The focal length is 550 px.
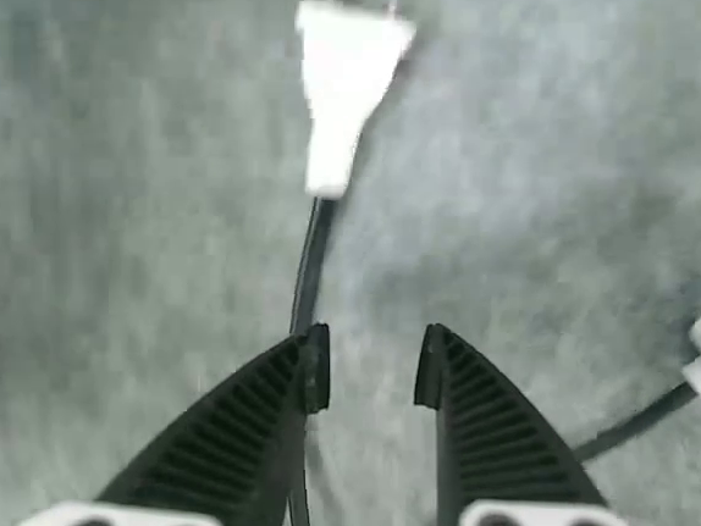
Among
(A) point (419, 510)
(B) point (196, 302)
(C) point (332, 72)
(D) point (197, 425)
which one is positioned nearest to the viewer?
(D) point (197, 425)

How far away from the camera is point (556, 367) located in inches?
5.87

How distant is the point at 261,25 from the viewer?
4.79 inches

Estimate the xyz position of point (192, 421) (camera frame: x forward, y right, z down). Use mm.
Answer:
(95, -27, 27)

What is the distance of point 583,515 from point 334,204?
3.38 inches

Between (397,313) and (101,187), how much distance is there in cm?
7.9

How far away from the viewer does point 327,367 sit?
4.86 inches

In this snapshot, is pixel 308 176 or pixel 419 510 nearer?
pixel 308 176

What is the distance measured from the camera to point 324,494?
0.552 ft

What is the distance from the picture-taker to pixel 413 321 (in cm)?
14.6

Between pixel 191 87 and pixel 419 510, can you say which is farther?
pixel 419 510

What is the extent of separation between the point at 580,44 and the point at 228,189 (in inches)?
3.44

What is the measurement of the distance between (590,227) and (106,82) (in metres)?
0.119

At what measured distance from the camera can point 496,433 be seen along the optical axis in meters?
0.093

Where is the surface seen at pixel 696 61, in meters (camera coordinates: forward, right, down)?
(0.120, 0.078, -0.045)

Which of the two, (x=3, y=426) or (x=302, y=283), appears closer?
(x=302, y=283)

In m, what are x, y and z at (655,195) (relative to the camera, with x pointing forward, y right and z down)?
(0.131, 0.074, -0.016)

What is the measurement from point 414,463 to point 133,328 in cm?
8.8

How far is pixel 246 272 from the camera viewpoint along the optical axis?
14.2 centimetres

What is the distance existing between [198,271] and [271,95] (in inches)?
1.90

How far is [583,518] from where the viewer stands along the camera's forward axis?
0.242 ft

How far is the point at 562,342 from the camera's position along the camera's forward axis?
0.480ft

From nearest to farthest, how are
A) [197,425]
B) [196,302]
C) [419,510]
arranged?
[197,425] < [196,302] < [419,510]
